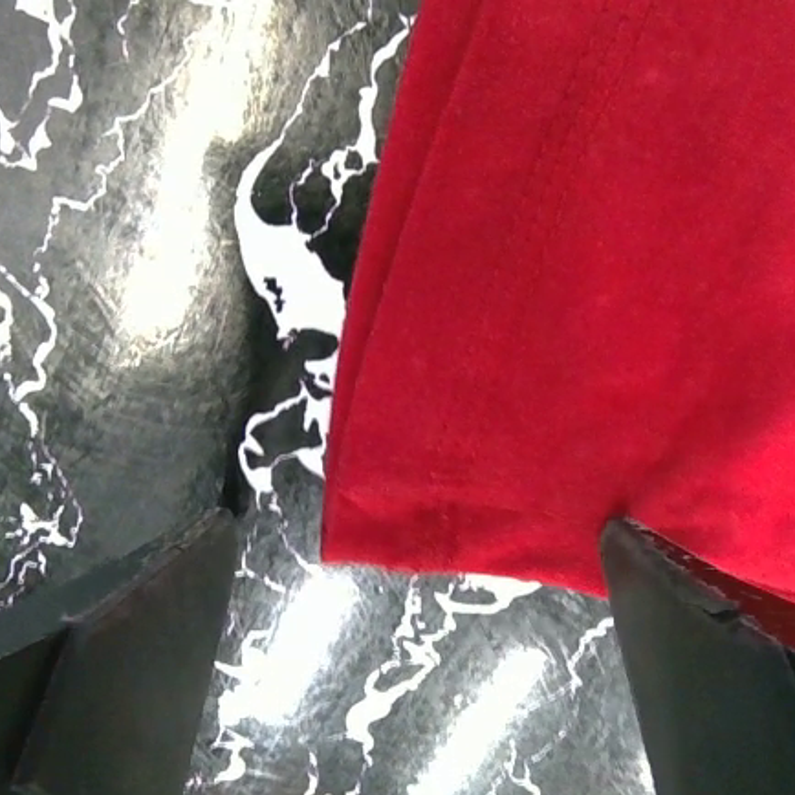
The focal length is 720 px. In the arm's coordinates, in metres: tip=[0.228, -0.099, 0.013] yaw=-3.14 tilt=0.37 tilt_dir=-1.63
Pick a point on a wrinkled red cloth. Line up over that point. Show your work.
Wrinkled red cloth: pixel (684, 279)
Spot straight below the gripper: (418, 538)
Offset right in the picture ≈ 0.046 m
Offset up in the picture ≈ 0.055 m
Picture right, in the arm's axes = (cos(yaw), sin(yaw)) = (cos(-3.14), sin(-3.14)) = (-1.000, -0.002)
Picture up, in the arm's axes = (-sin(yaw), cos(yaw)) = (0.002, -1.000)
Move = offset right * picture right + offset up * picture up = 0.046 * (-1.000, -0.002) + 0.055 * (0.002, -1.000) = (-0.046, -0.055) m
Goal = tip + move = (0.228, -0.099) + (-0.046, -0.055) = (0.182, -0.154) m
Distance to move = sqrt((-0.046)^2 + (-0.055)^2) = 0.072 m
Lined up to begin with (within 0.02 m)? 0.072 >= 0.02, so no
